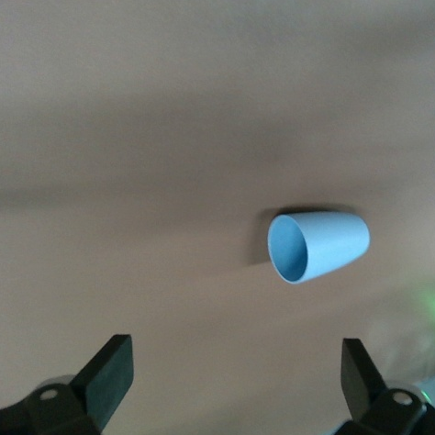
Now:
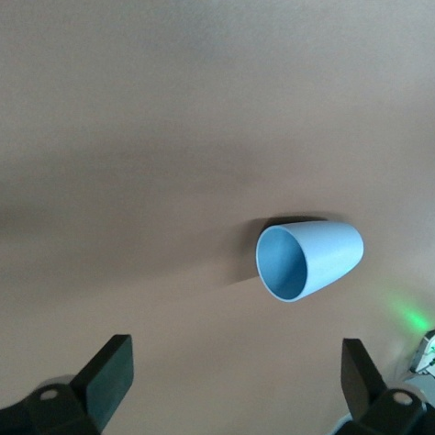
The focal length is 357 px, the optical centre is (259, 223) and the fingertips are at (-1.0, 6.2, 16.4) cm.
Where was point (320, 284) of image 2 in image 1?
[323, 269]
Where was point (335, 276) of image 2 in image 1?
[338, 264]
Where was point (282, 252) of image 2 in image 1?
[292, 240]
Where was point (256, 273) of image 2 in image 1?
[268, 257]
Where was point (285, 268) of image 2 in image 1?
[293, 254]
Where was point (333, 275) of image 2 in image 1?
[336, 262]
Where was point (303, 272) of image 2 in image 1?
[304, 258]
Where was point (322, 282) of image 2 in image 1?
[325, 268]
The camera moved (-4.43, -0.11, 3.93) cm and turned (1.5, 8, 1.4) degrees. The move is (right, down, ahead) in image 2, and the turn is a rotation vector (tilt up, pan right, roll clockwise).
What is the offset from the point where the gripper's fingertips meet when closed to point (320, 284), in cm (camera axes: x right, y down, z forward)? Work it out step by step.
Same point in image 1: (323, 269)
Lens distortion: small
Without the rotation = (323, 269) rotated by (-1.5, -8, -1.4) degrees = (274, 277)
Disparity in x = 274 - 320 = -46 px
Pixels from centre = 274 - 259 = 15 px
Depth = (focal length * move right - pixels from centre * move ahead) / disparity = (357 * (-4.43) - 15 * 3.93) / (-46) = (-1581.51 - 58.95) / (-46) = -1640.46 / (-46) = 35.7 cm
Right of the camera = (x - centre x) * depth / focal length = (320 - 259) * 35.7 / 357 = 6.1 cm
Down from the camera = (y - centre y) * depth / focal length = (284 - 223) * 35.7 / 357 = 6.1 cm
Offset = (right, down, depth) - fingertips = (6.1, 6.1, 35.7) - (-1.0, 6.2, 16.4) = (7.1, -0.1, 19.3) cm
Would the fingertips close on that exact spot? no
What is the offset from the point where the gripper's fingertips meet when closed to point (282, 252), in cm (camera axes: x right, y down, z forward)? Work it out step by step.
Same point in image 1: (292, 240)
Lens distortion: small
Without the rotation = (292, 240) rotated by (-1.5, -8, -1.4) degrees = (243, 249)
Disparity in x = 243 - 282 = -39 px
Pixels from centre = 243 - 259 = -16 px
Depth = (focal length * move right - pixels from centre * move ahead) / disparity = (357 * (-4.43) - (-16) * 3.93) / (-39) = (-1581.51 - (-62.88)) / (-39) = -1518.63 / (-39) = 38.9 cm
Right of the camera = (x - centre x) * depth / focal length = (282 - 259) * 38.9 / 357 = 2.5 cm
Down from the camera = (y - centre y) * depth / focal length = (252 - 223) * 38.9 / 357 = 3.2 cm
Offset = (right, down, depth) - fingertips = (2.5, 3.2, 38.9) - (-1.0, 6.2, 16.4) = (3.5, -3.0, 22.5) cm
Would the fingertips close on that exact spot? no
